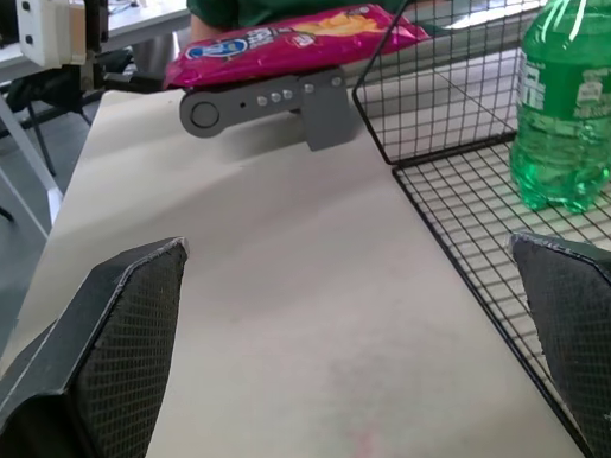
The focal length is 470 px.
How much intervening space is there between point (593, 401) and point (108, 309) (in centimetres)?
7.7

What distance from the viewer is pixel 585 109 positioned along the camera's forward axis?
0.894 ft

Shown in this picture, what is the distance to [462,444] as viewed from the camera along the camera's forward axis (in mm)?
198

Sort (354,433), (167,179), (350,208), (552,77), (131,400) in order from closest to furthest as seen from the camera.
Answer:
1. (131,400)
2. (354,433)
3. (552,77)
4. (350,208)
5. (167,179)

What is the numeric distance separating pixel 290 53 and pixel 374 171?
0.385 ft

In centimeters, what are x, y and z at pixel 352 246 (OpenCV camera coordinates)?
(3.1, 1.1, 31.0)

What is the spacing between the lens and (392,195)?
13.74 inches

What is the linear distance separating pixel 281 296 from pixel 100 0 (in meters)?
0.261

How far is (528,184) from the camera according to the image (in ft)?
1.023

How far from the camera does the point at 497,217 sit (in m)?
0.309

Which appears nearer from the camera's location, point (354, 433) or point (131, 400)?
point (131, 400)

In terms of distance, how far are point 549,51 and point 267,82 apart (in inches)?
8.18

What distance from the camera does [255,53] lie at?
0.382 meters

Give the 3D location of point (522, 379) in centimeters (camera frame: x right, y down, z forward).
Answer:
(10.1, 7.0, 21.7)

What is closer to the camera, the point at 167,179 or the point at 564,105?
the point at 564,105

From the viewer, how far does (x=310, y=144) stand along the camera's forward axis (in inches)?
16.41

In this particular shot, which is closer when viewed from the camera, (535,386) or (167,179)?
(535,386)

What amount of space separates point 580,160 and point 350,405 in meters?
0.211

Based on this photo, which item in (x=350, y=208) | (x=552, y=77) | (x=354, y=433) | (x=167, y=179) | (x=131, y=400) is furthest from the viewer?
(x=167, y=179)

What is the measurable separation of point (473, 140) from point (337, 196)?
13.0cm

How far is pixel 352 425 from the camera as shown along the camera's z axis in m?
0.214

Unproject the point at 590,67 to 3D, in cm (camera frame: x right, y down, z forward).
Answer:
(15.9, -9.1, 25.7)

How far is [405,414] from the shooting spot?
213 millimetres
